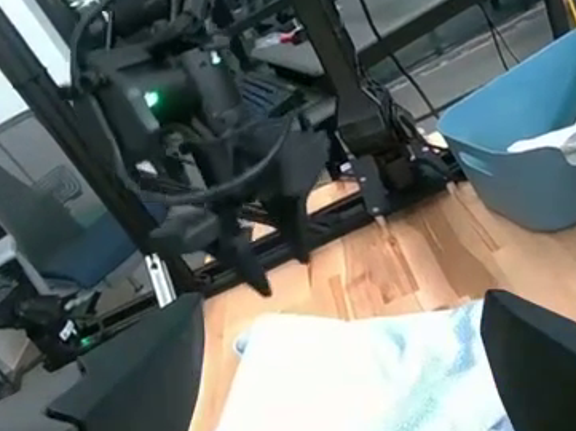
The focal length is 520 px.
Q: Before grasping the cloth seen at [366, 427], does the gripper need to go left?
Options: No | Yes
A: No
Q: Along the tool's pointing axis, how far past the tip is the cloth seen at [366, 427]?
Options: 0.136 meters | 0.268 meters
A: 0.268 meters
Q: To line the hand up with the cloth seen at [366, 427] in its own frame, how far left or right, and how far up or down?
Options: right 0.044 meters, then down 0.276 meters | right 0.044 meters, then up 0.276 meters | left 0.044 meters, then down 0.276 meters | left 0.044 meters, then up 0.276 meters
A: right 0.044 meters, then down 0.276 meters
